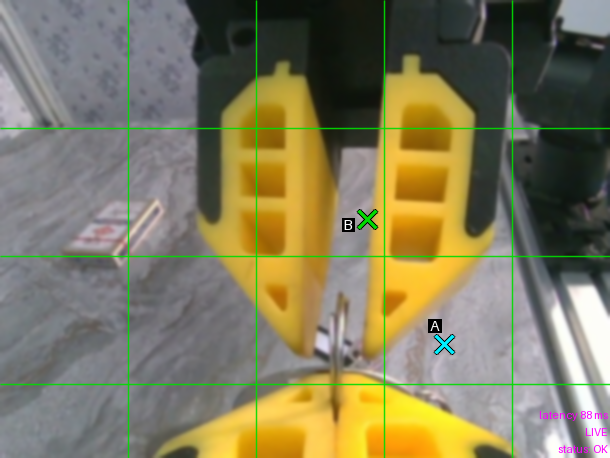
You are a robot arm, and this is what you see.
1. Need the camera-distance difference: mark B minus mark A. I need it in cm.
about 12.2cm
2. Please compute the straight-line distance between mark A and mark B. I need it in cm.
about 15.6cm
